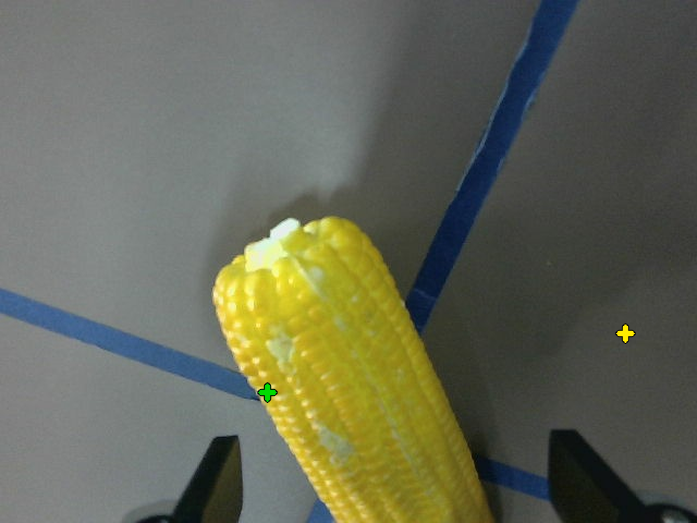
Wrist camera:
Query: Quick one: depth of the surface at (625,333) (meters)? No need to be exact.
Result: approximately 0.18 m
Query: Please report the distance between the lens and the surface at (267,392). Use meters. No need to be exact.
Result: approximately 0.14 m
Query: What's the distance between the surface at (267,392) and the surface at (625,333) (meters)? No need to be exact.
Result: approximately 0.13 m
